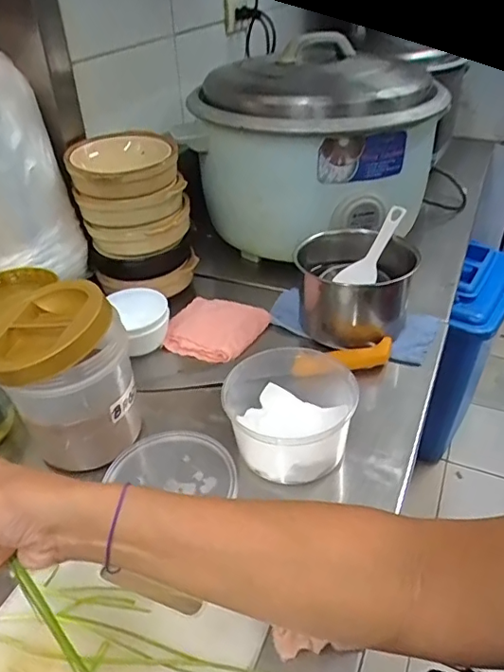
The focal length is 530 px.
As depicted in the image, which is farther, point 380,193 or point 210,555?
point 380,193

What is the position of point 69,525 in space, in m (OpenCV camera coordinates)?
(-0.110, 0.114, 0.319)

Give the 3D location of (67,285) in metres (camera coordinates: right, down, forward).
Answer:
(-0.205, -0.056, 0.590)

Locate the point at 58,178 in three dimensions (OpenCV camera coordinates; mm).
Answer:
(-274, -223, 751)

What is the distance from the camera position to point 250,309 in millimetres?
826

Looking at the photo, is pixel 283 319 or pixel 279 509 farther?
pixel 283 319

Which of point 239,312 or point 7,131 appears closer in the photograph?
point 7,131

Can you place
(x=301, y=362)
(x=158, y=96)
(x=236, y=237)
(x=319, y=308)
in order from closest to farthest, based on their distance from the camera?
1. (x=301, y=362)
2. (x=319, y=308)
3. (x=236, y=237)
4. (x=158, y=96)

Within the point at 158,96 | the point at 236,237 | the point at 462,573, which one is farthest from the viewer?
the point at 158,96

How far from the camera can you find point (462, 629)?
286 mm

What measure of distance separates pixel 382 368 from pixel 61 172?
21.31 inches

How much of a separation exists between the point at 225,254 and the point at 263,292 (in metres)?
0.17

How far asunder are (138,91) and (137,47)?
0.09 m

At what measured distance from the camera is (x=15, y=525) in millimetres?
315

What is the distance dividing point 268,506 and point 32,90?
690 mm

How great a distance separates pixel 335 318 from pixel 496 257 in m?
0.99

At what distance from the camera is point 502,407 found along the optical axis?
1947 millimetres

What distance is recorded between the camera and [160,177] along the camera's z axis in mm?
767

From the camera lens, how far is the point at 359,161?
0.81 meters

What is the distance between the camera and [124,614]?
472 mm

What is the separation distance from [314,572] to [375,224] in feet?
2.18

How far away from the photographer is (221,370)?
2.444ft

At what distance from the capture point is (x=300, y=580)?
12.20 inches
